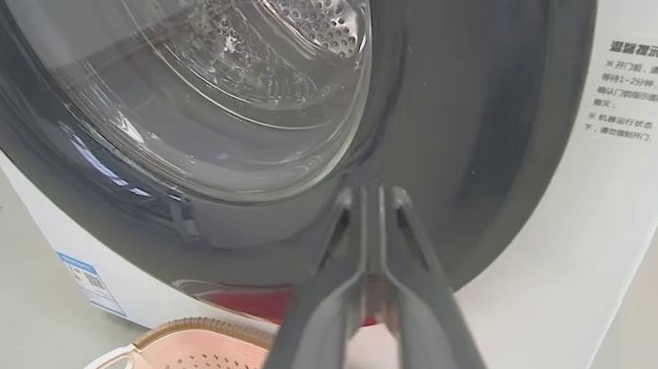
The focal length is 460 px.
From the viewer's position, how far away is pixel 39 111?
0.346m

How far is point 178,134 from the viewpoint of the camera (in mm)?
352

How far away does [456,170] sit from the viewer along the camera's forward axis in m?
0.175

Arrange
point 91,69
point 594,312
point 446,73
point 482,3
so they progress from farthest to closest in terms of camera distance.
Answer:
1. point 91,69
2. point 594,312
3. point 446,73
4. point 482,3

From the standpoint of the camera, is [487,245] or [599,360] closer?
[487,245]

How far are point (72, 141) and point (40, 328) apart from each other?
1.281 ft

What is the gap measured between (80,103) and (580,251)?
353mm

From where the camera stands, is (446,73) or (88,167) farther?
(88,167)

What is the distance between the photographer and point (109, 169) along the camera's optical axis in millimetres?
362

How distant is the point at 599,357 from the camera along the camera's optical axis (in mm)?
530

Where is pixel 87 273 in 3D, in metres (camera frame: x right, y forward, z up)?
(-0.272, 0.538, -0.101)

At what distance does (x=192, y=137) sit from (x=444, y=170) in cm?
22.7

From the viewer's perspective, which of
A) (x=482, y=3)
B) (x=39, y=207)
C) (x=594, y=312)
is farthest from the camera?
(x=39, y=207)

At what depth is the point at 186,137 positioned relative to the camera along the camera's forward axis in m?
0.351

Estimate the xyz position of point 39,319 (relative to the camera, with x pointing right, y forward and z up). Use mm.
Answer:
(-382, 630, -179)

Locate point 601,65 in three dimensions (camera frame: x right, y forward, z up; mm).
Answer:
(109, 174, 47)

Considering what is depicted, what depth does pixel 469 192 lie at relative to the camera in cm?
17.5

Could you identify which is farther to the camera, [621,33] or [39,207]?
[39,207]

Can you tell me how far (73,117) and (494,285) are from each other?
0.322 metres

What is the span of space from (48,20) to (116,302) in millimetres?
352

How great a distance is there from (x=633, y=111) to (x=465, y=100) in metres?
0.081

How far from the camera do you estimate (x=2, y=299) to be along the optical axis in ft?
2.170

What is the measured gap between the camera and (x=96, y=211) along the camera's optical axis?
37.3 cm
